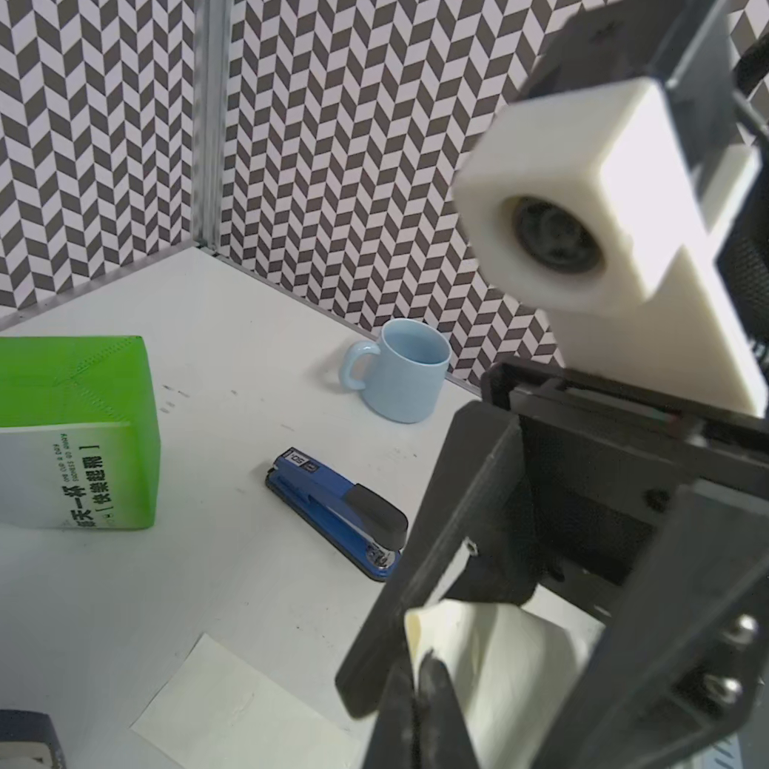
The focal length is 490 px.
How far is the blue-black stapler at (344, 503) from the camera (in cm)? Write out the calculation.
True size: about 5.8 cm
Edge pixels: (320, 531), (361, 485)
Size in the image = sqrt((361 - 320)^2 + (531 - 485)^2) = 62 px
Depth = focal length * true size / size in the image = 490 * 5.8 / 62 = 45.8 cm
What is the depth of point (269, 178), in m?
0.740
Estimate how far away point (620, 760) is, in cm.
10.7
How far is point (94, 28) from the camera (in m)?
0.524
